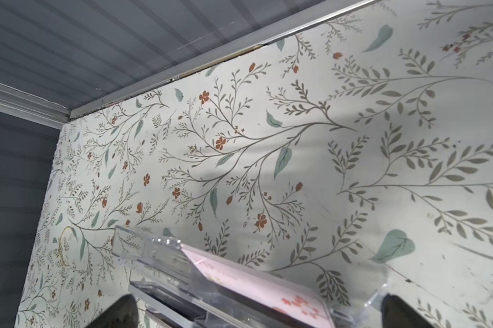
Question: To center the gripper on the pale pink VIP card, go left or right?
Answer: right

